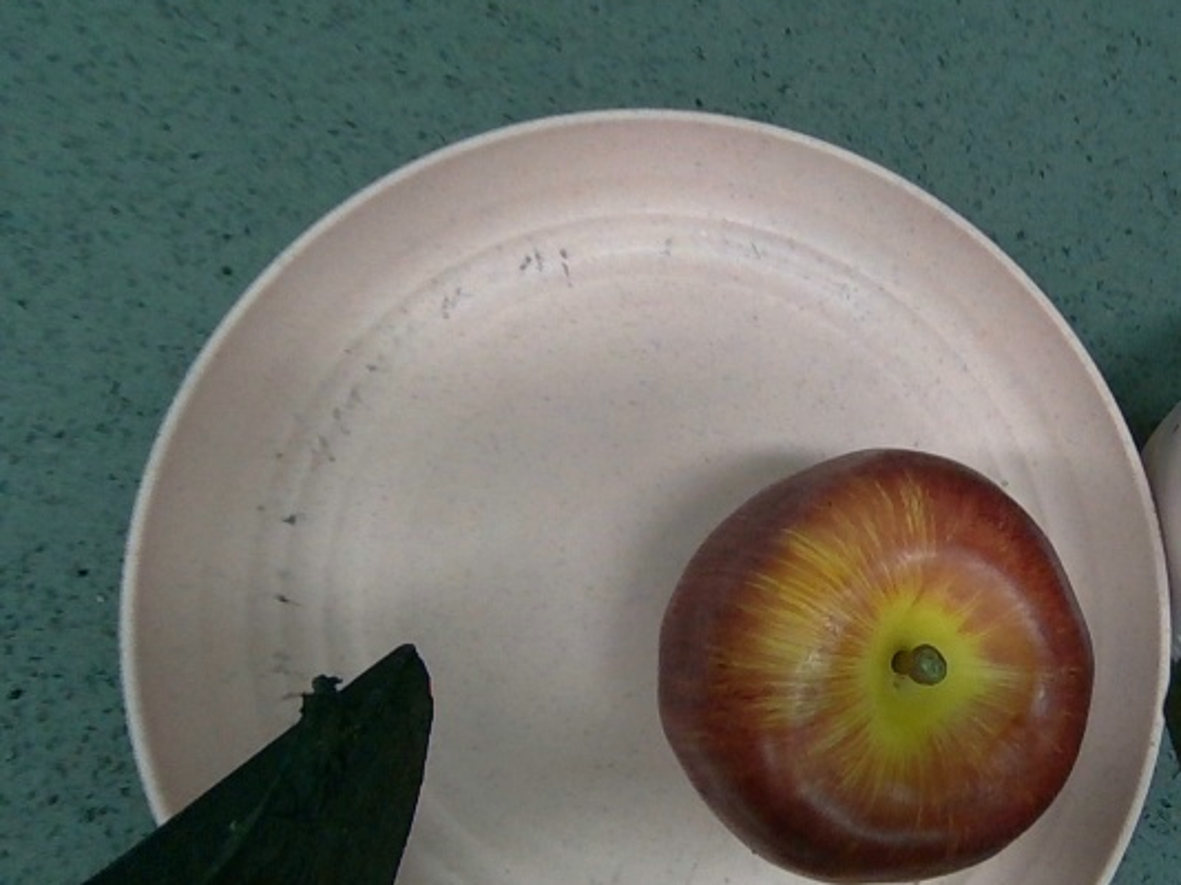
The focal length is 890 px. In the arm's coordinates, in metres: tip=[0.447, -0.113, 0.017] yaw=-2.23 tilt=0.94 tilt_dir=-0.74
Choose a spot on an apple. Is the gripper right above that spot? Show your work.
Apple: pixel (876, 660)
Where the gripper would land: (732, 741)
Offset right in the picture ≈ 0.023 m
Offset up in the picture ≈ 0.013 m
Picture right, in the arm's axes = (cos(yaw), sin(yaw)) = (cos(-2.23), sin(-2.23)) = (-0.612, -0.790)
Picture up, in the arm's axes = (-sin(yaw), cos(yaw)) = (0.790, -0.612)
Move = offset right * picture right + offset up * picture up = 0.023 * (-0.612, -0.790) + 0.013 * (0.790, -0.612) = (-0.004, -0.026) m
Goal = tip + move = (0.447, -0.113) + (-0.004, -0.026) = (0.443, -0.139) m
Distance to move = sqrt((-0.004)^2 + (-0.026)^2) = 0.026 m
Lined up (within 0.02 m)? 0.026 >= 0.02, so no
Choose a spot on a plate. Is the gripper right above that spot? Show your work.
Plate: pixel (465, 432)
Where the gripper would land: (732, 741)
Offset right in the picture ≈ -0.057 m
Offset up in the picture ≈ 0.081 m
Picture right, in the arm's axes = (cos(yaw), sin(yaw)) = (cos(-2.23), sin(-2.23)) = (-0.612, -0.790)
Picture up, in the arm's axes = (-sin(yaw), cos(yaw)) = (0.790, -0.612)
Move = offset right * picture right + offset up * picture up = -0.057 * (-0.612, -0.790) + 0.081 * (0.790, -0.612) = (0.099, -0.005) m
Goal = tip + move = (0.447, -0.113) + (0.099, -0.005) = (0.546, -0.118) m
Distance to move = sqrt(0.099^2 + (-0.005)^2) = 0.099 m
Lined up (within 0.02 m)? 0.099 >= 0.02, so no
